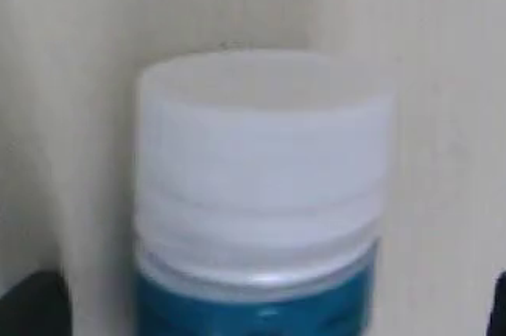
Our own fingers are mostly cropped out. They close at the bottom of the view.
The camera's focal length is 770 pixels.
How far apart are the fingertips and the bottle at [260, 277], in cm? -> Around 2.5 cm.
